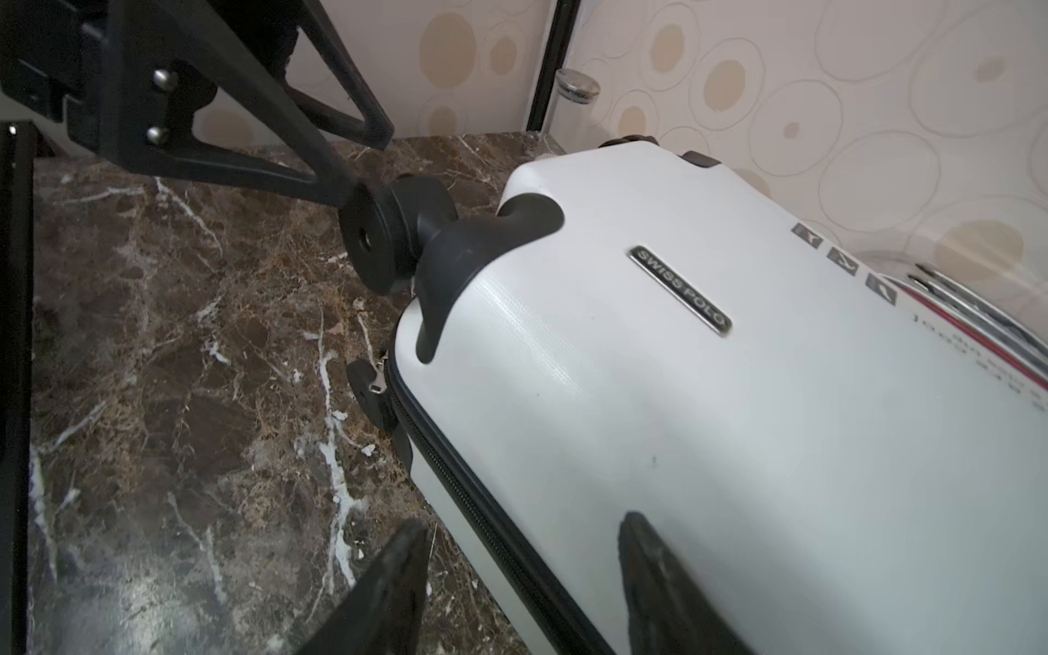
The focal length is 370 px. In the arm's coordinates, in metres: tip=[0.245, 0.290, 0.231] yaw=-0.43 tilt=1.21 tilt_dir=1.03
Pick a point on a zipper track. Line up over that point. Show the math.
Zipper track: pixel (562, 631)
Spot straight below the gripper: (437, 622)
Offset right in the picture ≈ 0.043 m
Offset up in the picture ≈ -0.011 m
Picture right, in the arm's axes = (cos(yaw), sin(yaw)) = (cos(-0.43), sin(-0.43)) = (0.909, -0.417)
Picture up, in the arm's axes = (-sin(yaw), cos(yaw)) = (0.417, 0.909)
Move = offset right · picture right + offset up · picture up = 0.043 · (0.909, -0.417) + (-0.011) · (0.417, 0.909) = (0.034, -0.028) m
Goal = tip + move = (0.245, 0.290) + (0.034, -0.028) = (0.279, 0.262) m
Length of the move = √(0.034² + (-0.028)²) = 0.044 m
Lined up before the move (within 0.02 m)? 0.044 ≥ 0.02, so no
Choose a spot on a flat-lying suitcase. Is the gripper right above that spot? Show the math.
Flat-lying suitcase: pixel (649, 353)
Spot straight below the gripper: (437, 622)
Offset right in the picture ≈ 0.046 m
Offset up in the picture ≈ 0.058 m
Picture right, in the arm's axes = (cos(yaw), sin(yaw)) = (cos(-0.43), sin(-0.43)) = (0.909, -0.417)
Picture up, in the arm's axes = (-sin(yaw), cos(yaw)) = (0.417, 0.909)
Move = offset right · picture right + offset up · picture up = 0.046 · (0.909, -0.417) + 0.058 · (0.417, 0.909) = (0.066, 0.034) m
Goal = tip + move = (0.245, 0.290) + (0.066, 0.034) = (0.311, 0.324) m
Length of the move = √(0.066² + 0.034²) = 0.074 m
Lined up (within 0.02 m)? 0.074 ≥ 0.02, so no
